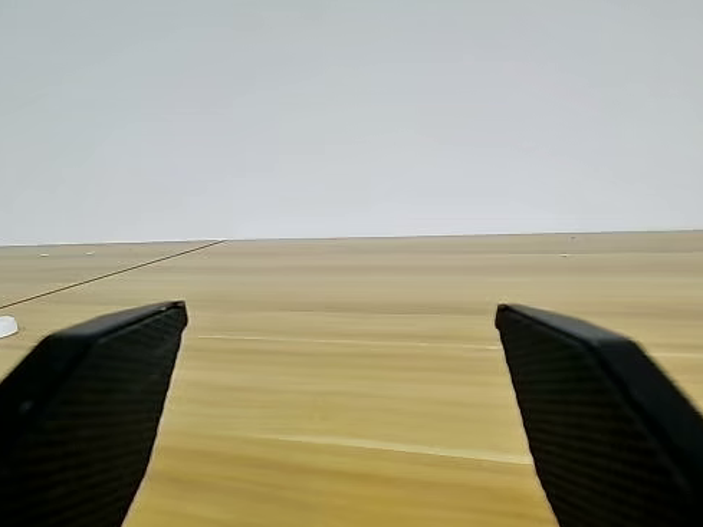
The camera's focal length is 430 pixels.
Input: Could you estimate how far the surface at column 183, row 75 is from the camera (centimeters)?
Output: About 60.8 centimeters.
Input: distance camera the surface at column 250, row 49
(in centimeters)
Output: Around 58.3 centimeters.
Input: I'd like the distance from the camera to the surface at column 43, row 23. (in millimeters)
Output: Estimated at 614 millimeters.
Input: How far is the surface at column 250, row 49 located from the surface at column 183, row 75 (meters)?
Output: Around 0.108 meters.
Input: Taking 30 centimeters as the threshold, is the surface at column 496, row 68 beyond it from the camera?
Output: yes
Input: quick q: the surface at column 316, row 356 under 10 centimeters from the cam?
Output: no
